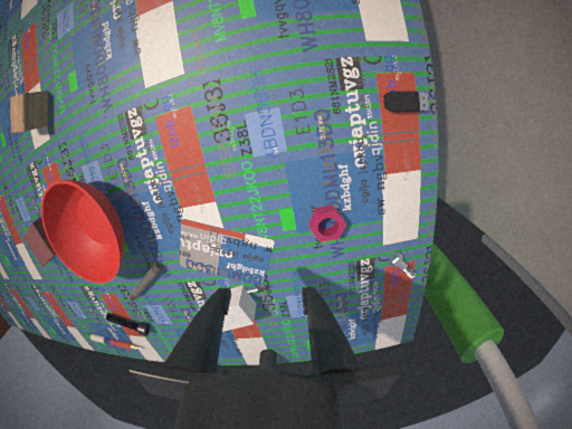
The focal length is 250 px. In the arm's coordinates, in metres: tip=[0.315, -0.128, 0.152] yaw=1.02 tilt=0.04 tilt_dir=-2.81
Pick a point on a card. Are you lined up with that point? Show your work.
Card: pixel (225, 251)
Where the gripper would land: (273, 229)
Offset right in the image ≈ -0.045 m
Offset up in the image ≈ -0.023 m
Image right, in the arm's axes = (cos(yaw), sin(yaw)) = (cos(1.02), sin(1.02)) = (0.523, 0.852)
Image up, in the arm's axes = (-sin(yaw), cos(yaw)) = (-0.852, 0.523)
Move = offset right * image right + offset up * image up = -0.045 * (0.523, 0.852) + (-0.023) * (-0.852, 0.523) = (-0.004, -0.050) m
New position = tip + move = (0.315, -0.128) + (-0.004, -0.050) = (0.311, -0.178) m
Distance to move = sqrt((-0.004)^2 + (-0.050)^2) = 0.050 m
Lined up (within 0.02 m)? 0.050 >= 0.02, so no
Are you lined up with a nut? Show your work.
Nut: pixel (329, 231)
Where the gripper would land: (273, 229)
Offset right in the image ≈ 0.047 m
Offset up in the image ≈ 0.001 m
Image right, in the arm's axes = (cos(yaw), sin(yaw)) = (cos(1.02), sin(1.02)) = (0.523, 0.852)
Image up, in the arm's axes = (-sin(yaw), cos(yaw)) = (-0.852, 0.523)
Move = offset right * image right + offset up * image up = 0.047 * (0.523, 0.852) + 0.001 * (-0.852, 0.523) = (0.024, 0.041) m
New position = tip + move = (0.315, -0.128) + (0.024, 0.041) = (0.339, -0.087) m
Distance to move = sqrt(0.024^2 + 0.041^2) = 0.048 m
Lined up (within 0.02 m)? 0.048 >= 0.02, so no
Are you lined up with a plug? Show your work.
Plug: pixel (406, 101)
Where the gripper would land: (273, 229)
Offset right in the image ≈ 0.103 m
Offset up in the image ≈ 0.111 m
Image right, in the arm's axes = (cos(yaw), sin(yaw)) = (cos(1.02), sin(1.02)) = (0.523, 0.852)
Image up, in the arm's axes = (-sin(yaw), cos(yaw)) = (-0.852, 0.523)
Move = offset right * image right + offset up * image up = 0.103 * (0.523, 0.852) + 0.111 * (-0.852, 0.523) = (-0.041, 0.146) m
New position = tip + move = (0.315, -0.128) + (-0.041, 0.146) = (0.274, 0.018) m
Distance to move = sqrt((-0.041)^2 + 0.146^2) = 0.152 m
Lined up (within 0.02 m)? 0.152 >= 0.02, so no
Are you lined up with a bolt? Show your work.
Bolt: pixel (257, 289)
Where the gripper would land: (273, 229)
Offset right in the image ≈ -0.017 m
Offset up in the image ≈ -0.066 m
Image right, in the arm's axes = (cos(yaw), sin(yaw)) = (cos(1.02), sin(1.02)) = (0.523, 0.852)
Image up, in the arm's axes = (-sin(yaw), cos(yaw)) = (-0.852, 0.523)
Move = offset right * image right + offset up * image up = -0.017 * (0.523, 0.852) + (-0.066) * (-0.852, 0.523) = (0.047, -0.049) m
New position = tip + move = (0.315, -0.128) + (0.047, -0.049) = (0.362, -0.177) m
Distance to move = sqrt(0.047^2 + (-0.049)^2) = 0.068 m
Lined up (within 0.02 m)? 0.068 >= 0.02, so no
